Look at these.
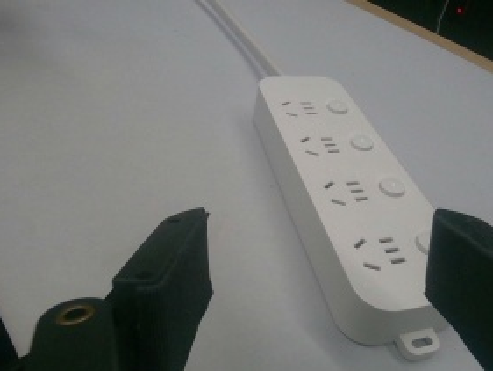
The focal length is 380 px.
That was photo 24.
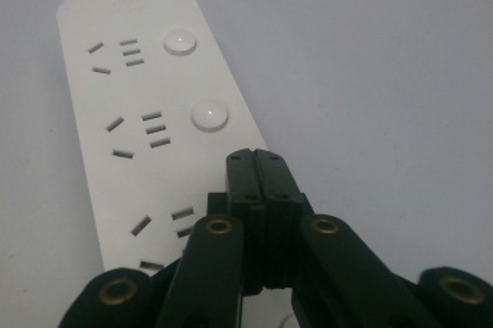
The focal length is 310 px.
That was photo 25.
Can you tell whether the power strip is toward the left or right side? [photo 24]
right

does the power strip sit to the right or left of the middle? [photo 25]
left

